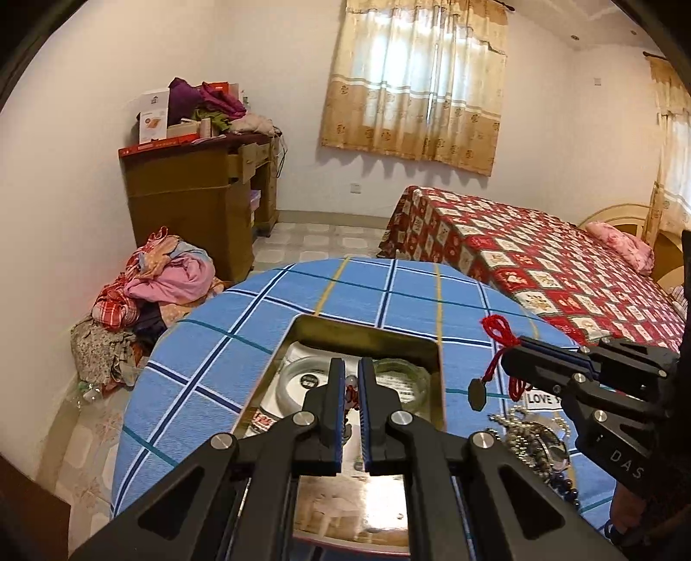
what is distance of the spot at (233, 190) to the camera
102.9 centimeters from the camera.
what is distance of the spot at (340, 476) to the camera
17.4 centimeters from the camera.
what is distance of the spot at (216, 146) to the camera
84.9 centimeters from the camera.
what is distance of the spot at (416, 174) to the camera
206.6 centimeters from the camera.
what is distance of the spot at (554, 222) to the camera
130.2 centimeters from the camera.
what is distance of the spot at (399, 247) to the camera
144.4 centimeters from the camera.
